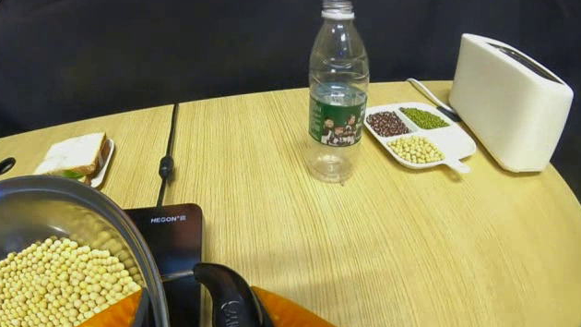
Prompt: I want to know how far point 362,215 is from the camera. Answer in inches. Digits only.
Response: 12.4

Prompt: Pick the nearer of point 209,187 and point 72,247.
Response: point 72,247

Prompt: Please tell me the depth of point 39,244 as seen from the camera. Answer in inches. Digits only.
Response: 6.2

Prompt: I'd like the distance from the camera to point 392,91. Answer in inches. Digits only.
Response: 22.4

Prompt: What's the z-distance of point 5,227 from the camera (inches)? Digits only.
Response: 5.6

